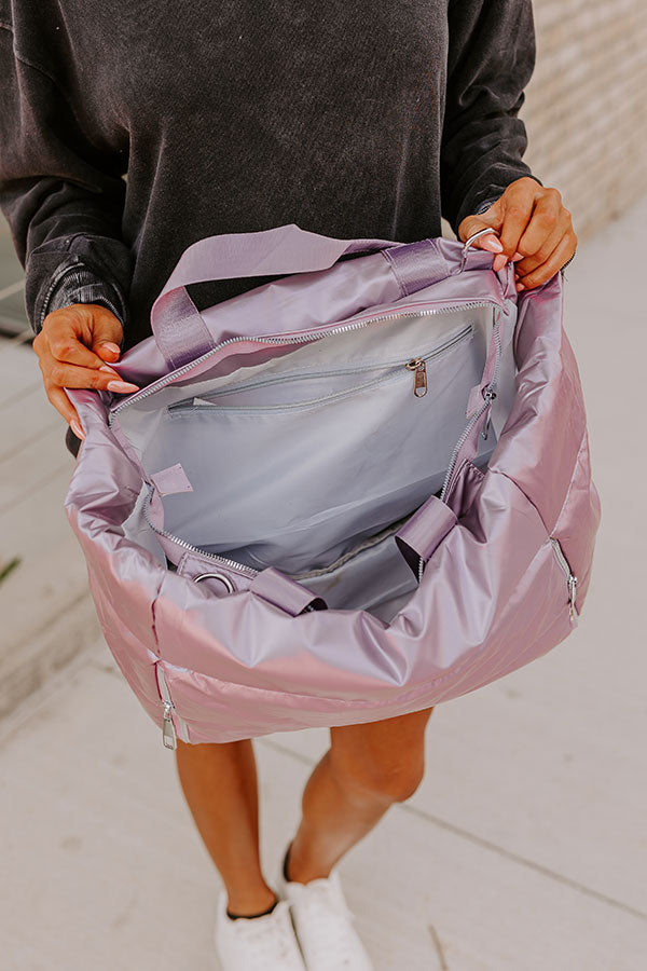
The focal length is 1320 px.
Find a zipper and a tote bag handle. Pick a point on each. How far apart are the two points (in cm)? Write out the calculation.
Zipper: pixel (292, 339), depth ~ 114.4 cm
Tote bag handle: pixel (267, 262), depth ~ 112.4 cm
Offset across the image ~ 6.6 cm
Depth offset = 114.4 - 112.4 = 2.0 cm
Distance = sqrt(offset across the image**2 + depth offset**2) = sqrt(6.6**2 + 2.0**2) = 6.9 cm
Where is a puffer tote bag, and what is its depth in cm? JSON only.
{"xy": [333, 484], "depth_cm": 124.5}
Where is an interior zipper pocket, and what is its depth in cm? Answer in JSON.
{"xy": [316, 375], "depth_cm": 120.9}
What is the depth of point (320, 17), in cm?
114.9
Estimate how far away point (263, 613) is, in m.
1.083
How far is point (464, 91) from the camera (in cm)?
132.0
